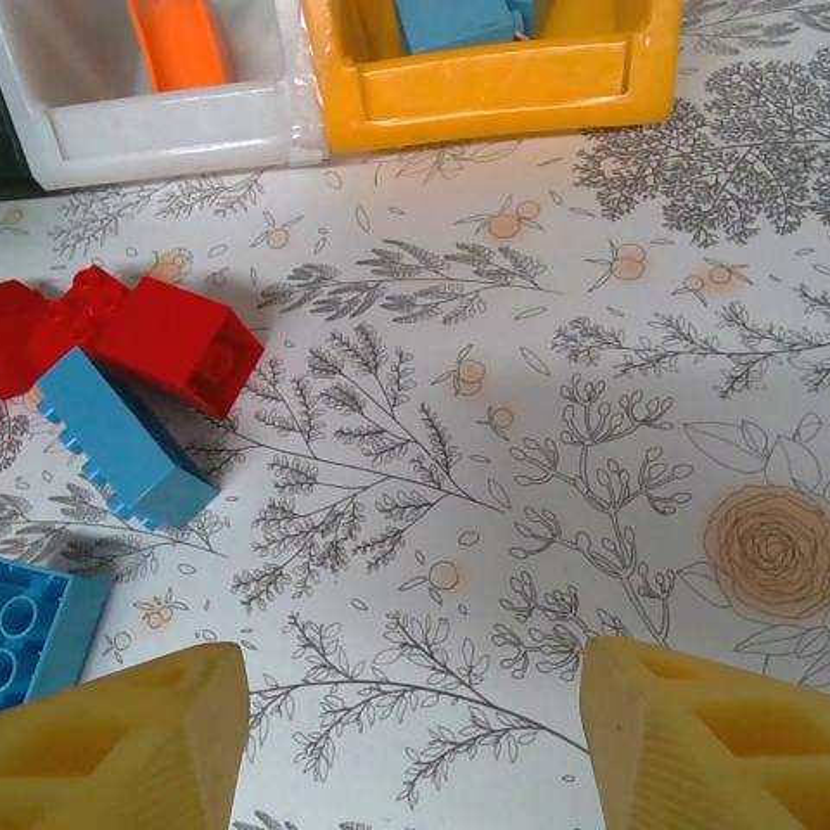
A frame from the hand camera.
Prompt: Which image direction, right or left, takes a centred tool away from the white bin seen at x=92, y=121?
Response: Right

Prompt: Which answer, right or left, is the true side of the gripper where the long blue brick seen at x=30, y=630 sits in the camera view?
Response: Left

